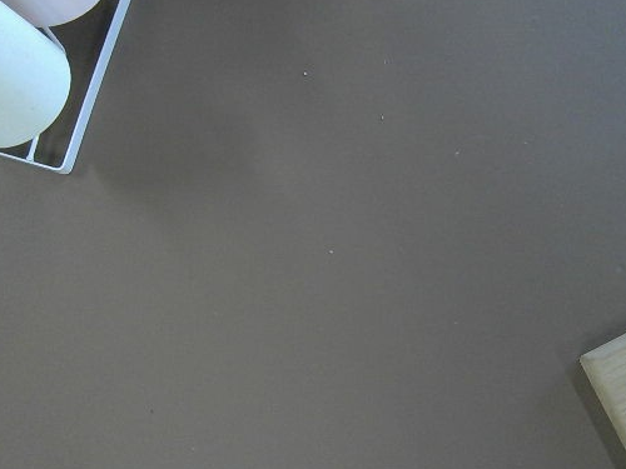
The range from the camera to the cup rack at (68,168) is 16 in.
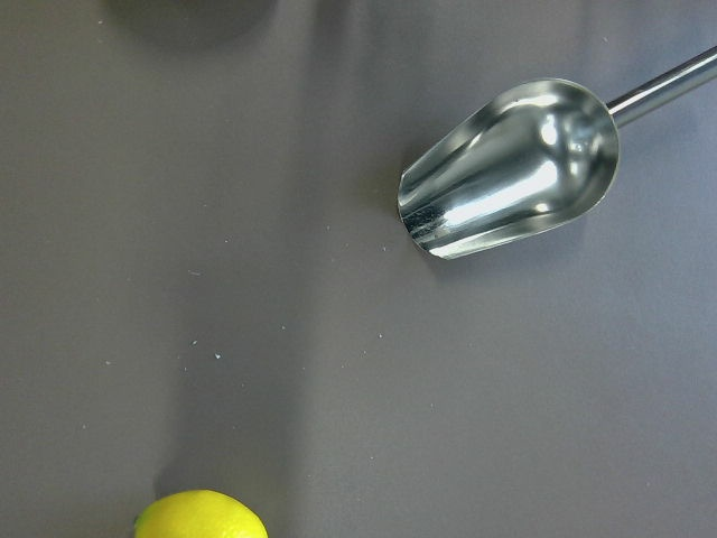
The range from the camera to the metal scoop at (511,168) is 14 in.
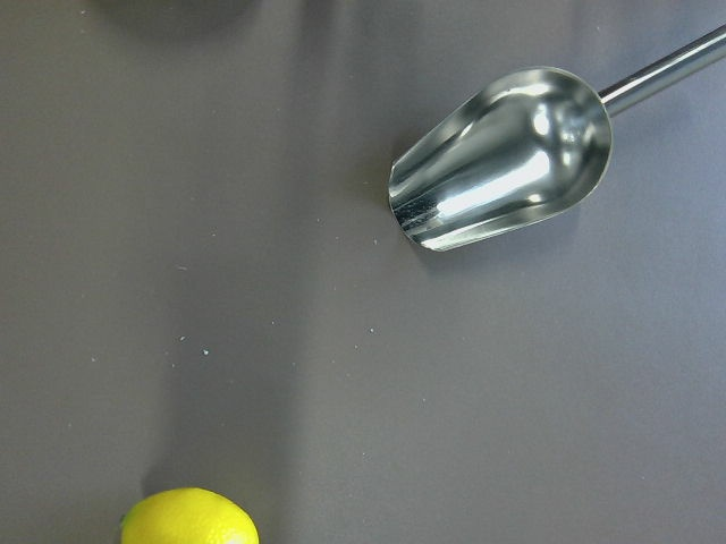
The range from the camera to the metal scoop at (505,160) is 14 in.
